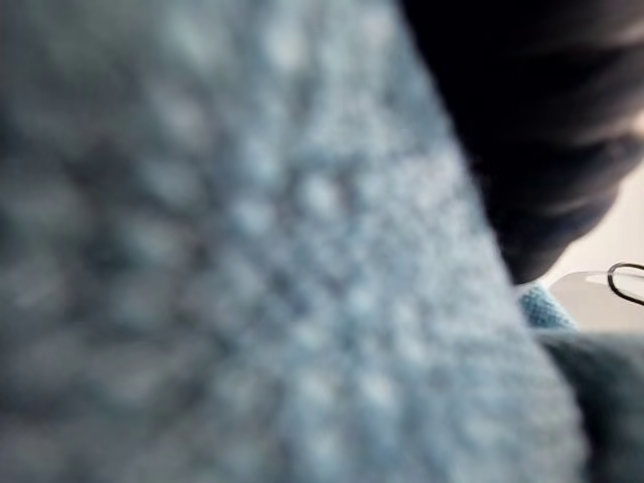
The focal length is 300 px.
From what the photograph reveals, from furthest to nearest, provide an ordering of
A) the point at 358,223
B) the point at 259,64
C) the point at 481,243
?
the point at 481,243 > the point at 358,223 > the point at 259,64

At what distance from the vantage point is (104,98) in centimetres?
4.0

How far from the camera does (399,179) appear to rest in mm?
62

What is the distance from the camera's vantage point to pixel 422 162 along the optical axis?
0.065 metres

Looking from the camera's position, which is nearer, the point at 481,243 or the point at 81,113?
the point at 81,113

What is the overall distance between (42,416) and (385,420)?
56 mm

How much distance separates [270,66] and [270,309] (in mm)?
33

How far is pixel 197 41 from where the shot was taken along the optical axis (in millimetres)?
43

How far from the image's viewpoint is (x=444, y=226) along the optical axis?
6.9 cm

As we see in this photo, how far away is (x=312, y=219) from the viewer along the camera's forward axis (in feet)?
0.170

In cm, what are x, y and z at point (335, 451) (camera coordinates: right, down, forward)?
(0.1, 2.7, 4.1)

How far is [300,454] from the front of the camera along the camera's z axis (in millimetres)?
40

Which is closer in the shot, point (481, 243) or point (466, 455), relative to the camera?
point (466, 455)

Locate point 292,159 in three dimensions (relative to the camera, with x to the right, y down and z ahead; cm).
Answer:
(-0.5, -1.2, 3.9)

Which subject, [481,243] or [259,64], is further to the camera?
[481,243]

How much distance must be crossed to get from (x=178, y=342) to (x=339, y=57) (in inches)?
1.69

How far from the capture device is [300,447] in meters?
0.041

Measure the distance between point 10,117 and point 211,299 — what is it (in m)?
0.033

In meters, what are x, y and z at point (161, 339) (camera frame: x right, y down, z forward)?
(-0.023, 0.012, 0.041)

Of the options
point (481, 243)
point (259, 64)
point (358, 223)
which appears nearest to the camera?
point (259, 64)

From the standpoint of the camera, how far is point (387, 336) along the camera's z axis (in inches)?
2.01
